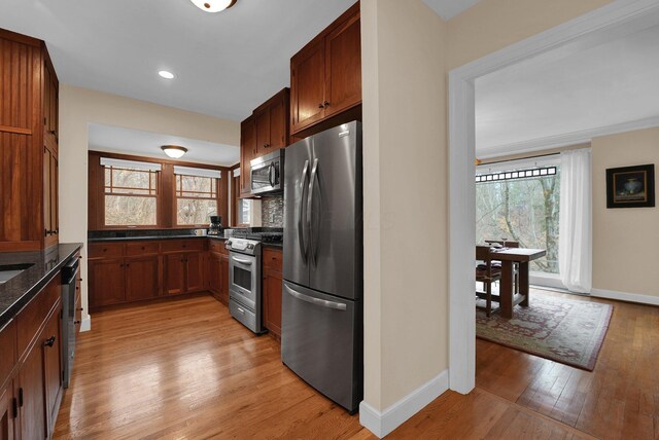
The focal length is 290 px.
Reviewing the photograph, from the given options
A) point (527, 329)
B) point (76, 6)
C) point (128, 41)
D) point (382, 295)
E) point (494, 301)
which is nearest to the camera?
point (382, 295)

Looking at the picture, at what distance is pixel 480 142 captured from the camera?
501 cm

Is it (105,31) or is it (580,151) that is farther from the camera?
(580,151)

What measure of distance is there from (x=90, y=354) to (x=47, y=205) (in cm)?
135

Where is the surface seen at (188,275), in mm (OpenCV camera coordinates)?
(-2162, 847, 4441)

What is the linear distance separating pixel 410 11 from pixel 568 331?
11.2ft

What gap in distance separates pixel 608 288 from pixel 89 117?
23.6 feet

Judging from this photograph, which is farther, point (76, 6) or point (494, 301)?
point (494, 301)

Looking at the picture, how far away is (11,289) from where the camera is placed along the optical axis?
1.00 metres

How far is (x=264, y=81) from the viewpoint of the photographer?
2980 mm

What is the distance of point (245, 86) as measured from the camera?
122 inches

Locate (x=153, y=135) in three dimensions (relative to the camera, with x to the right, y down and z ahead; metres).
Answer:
(-2.29, -1.11, 3.76)

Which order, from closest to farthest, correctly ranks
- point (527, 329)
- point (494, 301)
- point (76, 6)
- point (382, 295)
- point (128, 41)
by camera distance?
point (382, 295), point (76, 6), point (128, 41), point (527, 329), point (494, 301)

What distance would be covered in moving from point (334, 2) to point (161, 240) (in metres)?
3.82

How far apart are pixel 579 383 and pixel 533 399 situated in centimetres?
49

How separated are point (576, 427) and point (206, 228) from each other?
18.3 ft

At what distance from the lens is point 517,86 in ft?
9.72

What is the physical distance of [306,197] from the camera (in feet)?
6.77

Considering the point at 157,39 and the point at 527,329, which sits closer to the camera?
the point at 157,39

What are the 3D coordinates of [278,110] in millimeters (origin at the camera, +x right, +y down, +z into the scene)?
(-570, -1226, 3229)

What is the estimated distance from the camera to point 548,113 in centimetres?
369

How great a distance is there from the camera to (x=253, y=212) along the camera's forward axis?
4.68 m

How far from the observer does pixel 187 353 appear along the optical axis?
2.55m
